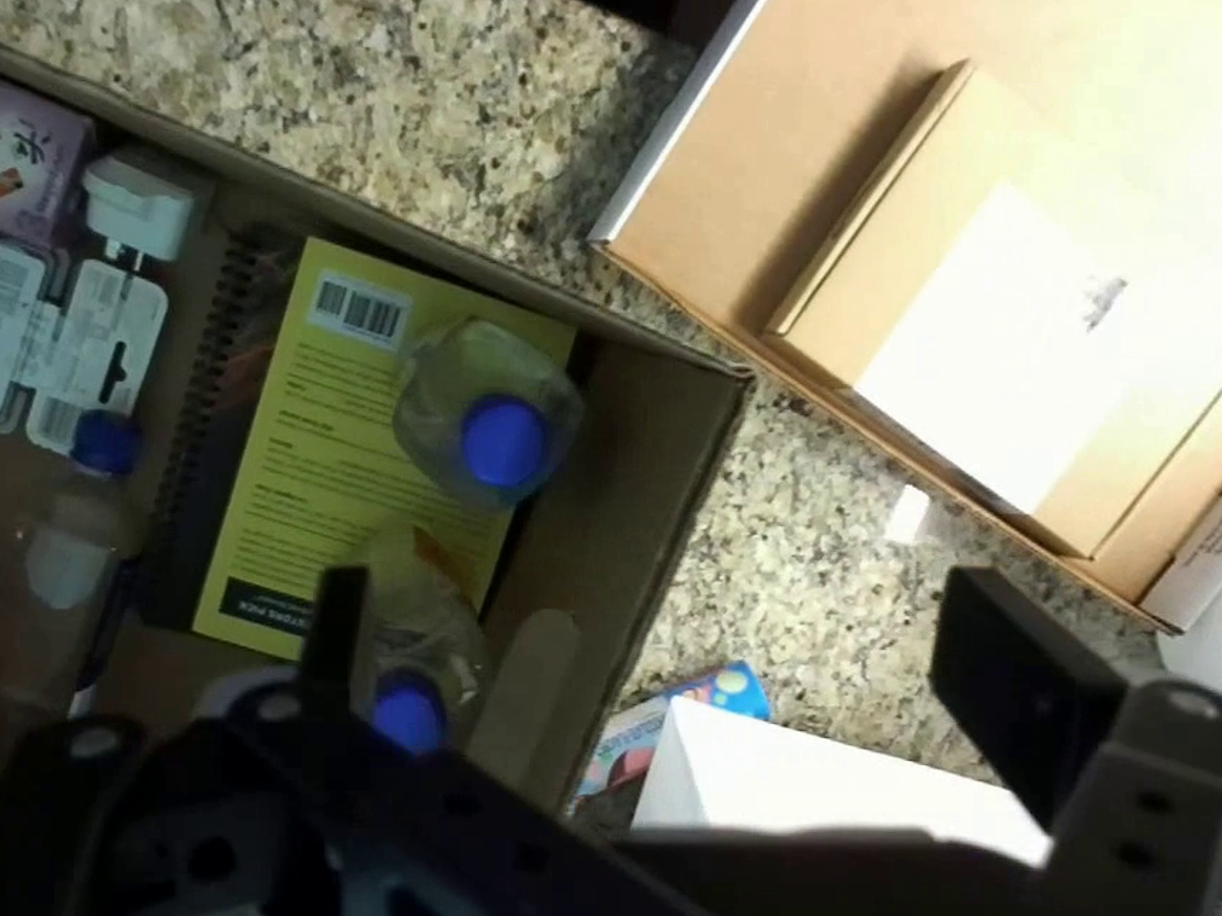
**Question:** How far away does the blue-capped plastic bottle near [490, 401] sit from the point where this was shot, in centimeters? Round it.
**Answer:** 34 centimeters

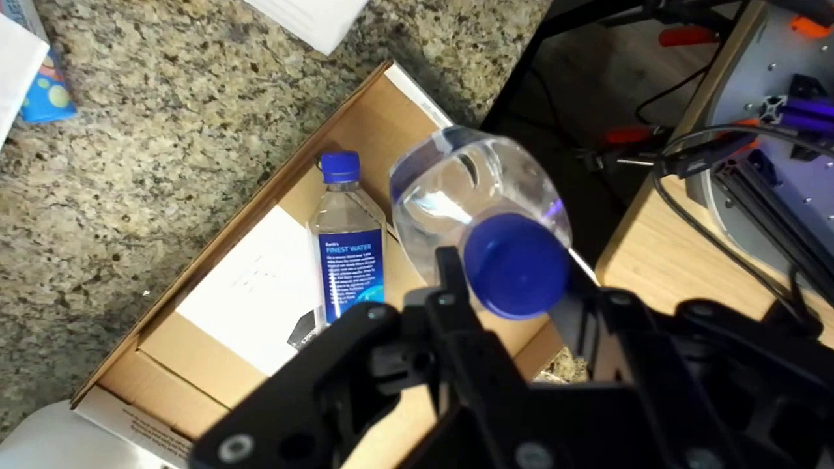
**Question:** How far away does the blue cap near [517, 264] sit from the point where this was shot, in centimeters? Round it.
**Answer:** 15 centimeters

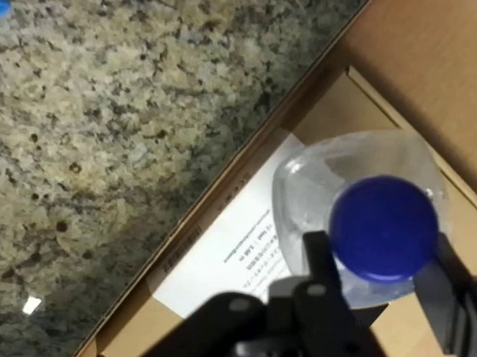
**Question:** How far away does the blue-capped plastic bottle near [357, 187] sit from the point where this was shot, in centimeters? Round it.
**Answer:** 16 centimeters

